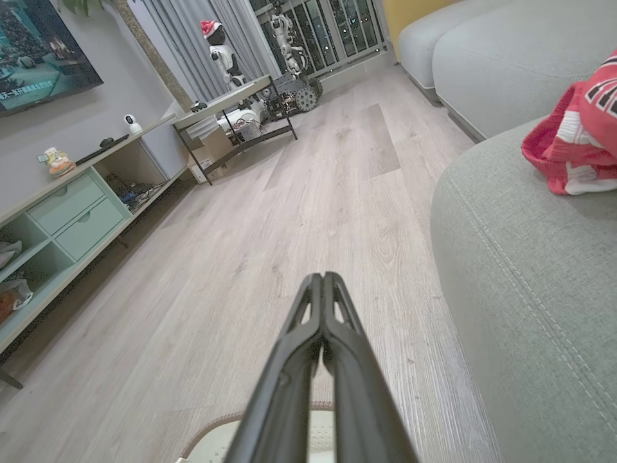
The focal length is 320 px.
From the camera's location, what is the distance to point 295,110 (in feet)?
10.008

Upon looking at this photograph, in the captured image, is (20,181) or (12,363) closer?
(12,363)

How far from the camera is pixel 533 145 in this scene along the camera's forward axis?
0.295 metres

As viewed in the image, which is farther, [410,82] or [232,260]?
[410,82]

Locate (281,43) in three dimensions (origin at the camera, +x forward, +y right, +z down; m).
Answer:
(2.895, -0.243, -1.717)

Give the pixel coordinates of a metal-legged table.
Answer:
(244, 110)

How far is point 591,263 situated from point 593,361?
0.071 meters

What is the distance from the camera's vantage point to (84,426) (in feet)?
2.786

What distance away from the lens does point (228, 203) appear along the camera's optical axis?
1.799 meters

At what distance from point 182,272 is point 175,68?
8.563ft

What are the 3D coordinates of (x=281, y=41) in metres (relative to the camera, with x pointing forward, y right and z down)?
(2.891, -0.248, -1.732)

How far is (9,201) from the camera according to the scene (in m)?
1.561

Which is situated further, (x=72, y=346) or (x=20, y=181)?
(x=20, y=181)

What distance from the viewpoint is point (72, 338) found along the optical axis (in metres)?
1.293

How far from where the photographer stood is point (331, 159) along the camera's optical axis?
5.521ft

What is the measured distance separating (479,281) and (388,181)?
0.964m

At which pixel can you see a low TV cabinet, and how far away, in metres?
[26, 245], 1.422 metres

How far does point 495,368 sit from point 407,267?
0.558 metres

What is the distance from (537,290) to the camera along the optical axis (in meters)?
0.229
